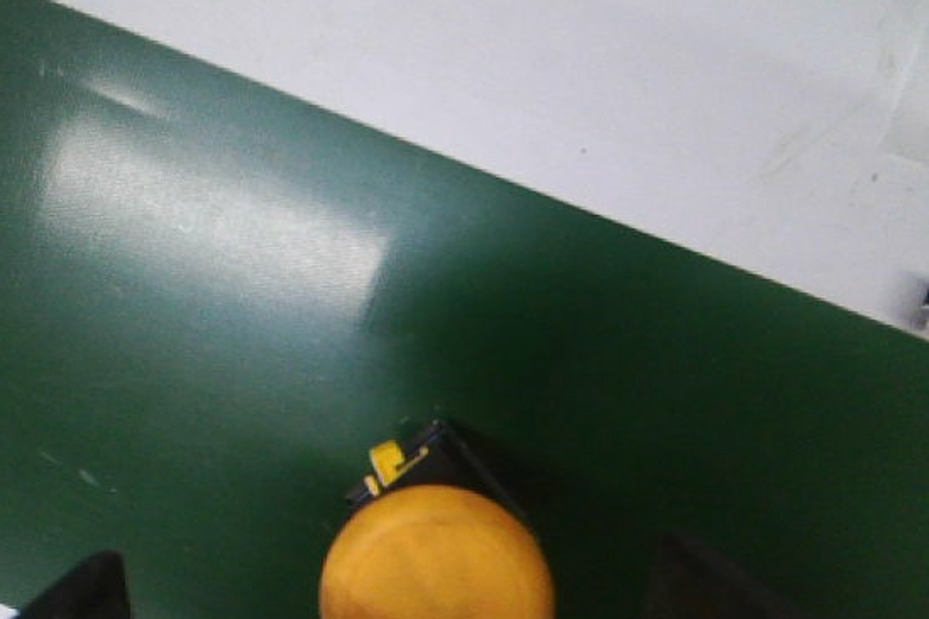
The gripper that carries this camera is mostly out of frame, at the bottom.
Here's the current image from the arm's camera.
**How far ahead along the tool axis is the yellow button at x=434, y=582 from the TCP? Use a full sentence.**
The fingertips would come level with the yellow button at x=434, y=582 after a forward move of 15 mm.

